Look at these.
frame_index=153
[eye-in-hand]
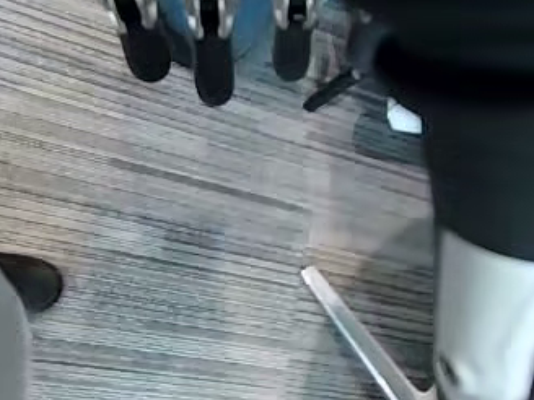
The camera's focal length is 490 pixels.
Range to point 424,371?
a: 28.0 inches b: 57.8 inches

a

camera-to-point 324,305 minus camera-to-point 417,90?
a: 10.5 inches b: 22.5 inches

b

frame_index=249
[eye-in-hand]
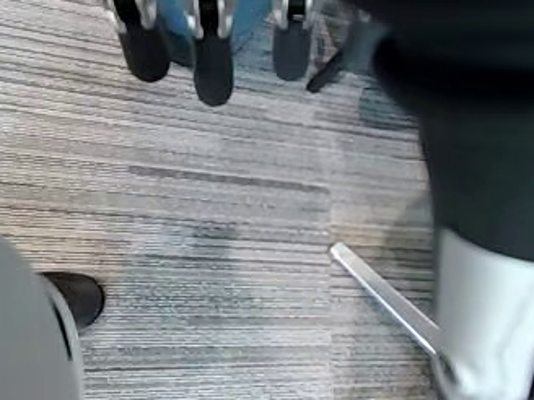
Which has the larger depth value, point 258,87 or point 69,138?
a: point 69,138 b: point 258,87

b

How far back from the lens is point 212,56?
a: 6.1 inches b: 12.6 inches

a

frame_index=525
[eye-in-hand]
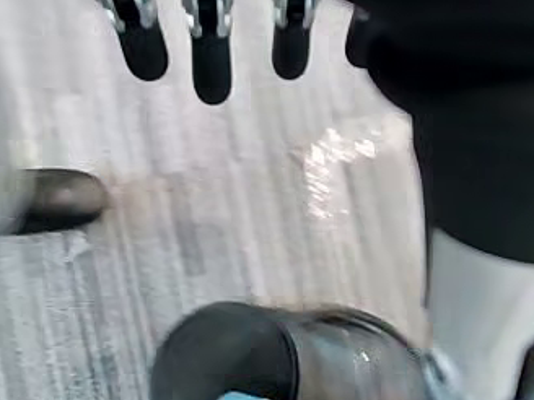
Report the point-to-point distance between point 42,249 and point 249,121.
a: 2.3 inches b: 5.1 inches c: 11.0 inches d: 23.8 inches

c

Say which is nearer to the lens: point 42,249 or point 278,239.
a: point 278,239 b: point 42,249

b

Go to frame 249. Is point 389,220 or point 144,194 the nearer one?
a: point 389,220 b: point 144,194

b

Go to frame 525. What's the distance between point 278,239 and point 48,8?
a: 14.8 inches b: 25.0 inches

a

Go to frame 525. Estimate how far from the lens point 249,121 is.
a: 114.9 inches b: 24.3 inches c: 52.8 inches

b

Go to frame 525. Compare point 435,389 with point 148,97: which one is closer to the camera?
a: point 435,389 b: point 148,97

a

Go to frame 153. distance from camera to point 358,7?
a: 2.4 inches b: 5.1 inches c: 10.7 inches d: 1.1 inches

a

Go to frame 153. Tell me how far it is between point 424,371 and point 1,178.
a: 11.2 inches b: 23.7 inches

b

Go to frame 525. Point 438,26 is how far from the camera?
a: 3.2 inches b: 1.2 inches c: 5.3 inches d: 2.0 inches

d

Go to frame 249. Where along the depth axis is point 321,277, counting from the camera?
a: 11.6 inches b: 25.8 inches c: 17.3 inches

b

